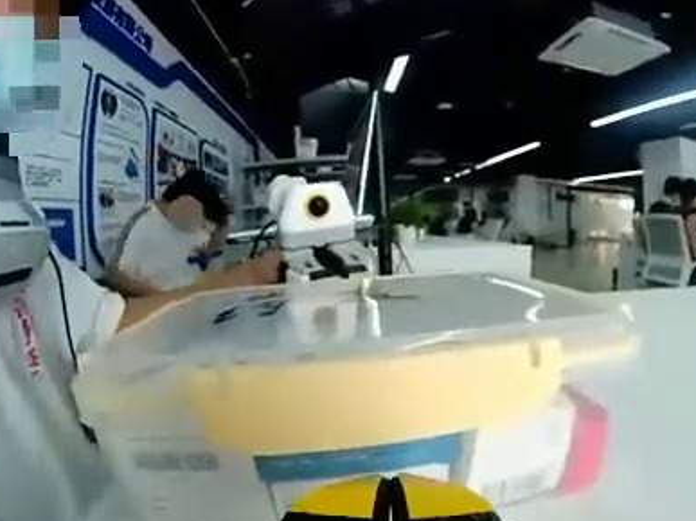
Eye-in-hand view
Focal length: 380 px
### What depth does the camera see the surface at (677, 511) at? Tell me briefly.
Roughly 10.0 cm from the viewpoint.

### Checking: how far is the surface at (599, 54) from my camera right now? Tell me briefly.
Its depth is about 257.8 cm.

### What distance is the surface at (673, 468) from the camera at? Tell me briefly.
13.2 cm, roughly.

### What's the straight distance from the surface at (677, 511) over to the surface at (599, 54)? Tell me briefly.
It's about 382.7 cm.

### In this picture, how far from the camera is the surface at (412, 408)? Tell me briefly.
Its depth is about 11.6 cm.

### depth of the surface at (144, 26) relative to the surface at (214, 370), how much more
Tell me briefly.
The gap is 188.0 cm.

